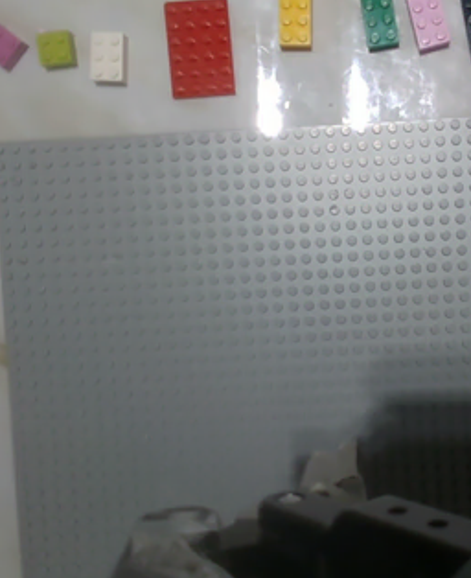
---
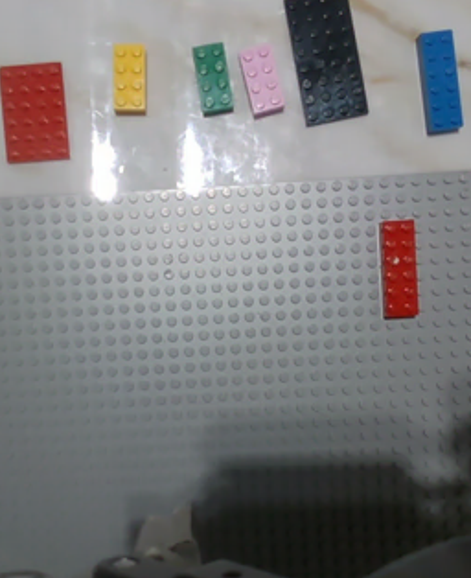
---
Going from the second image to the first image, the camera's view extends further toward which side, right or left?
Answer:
left
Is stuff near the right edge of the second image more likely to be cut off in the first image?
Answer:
yes
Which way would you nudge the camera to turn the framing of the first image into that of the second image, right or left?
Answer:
right
